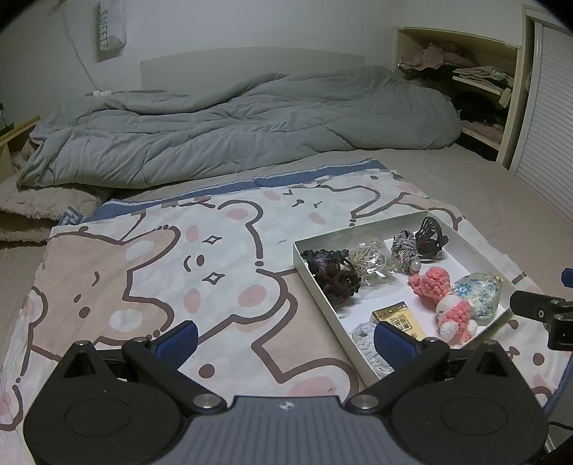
Let me know the depth of the point at (229, 109). Use metres. Roughly is fine. Answer in a sentence.
It's roughly 0.90 m from the lens.
How far does the point at (493, 230) lie from the point of view of this shot? Use metres. Roughly is fine. Answer in a sentence.
The point at (493, 230) sits about 0.56 m away.
From where this photo was taken, how far away is the point at (483, 207)? Use metres. Roughly is fine. Answer in a sentence.
It's about 0.64 m away.
How far apart are the point at (97, 293) and the point at (229, 109) in real space, point to point? Use metres. Roughly is fine. Tell me briefly.
About 0.83 m apart.
Estimate the real-world distance between the point at (483, 207) and the point at (340, 368). Use metres. Roughly is fine. Answer in a sentence.
I get 0.69 m.
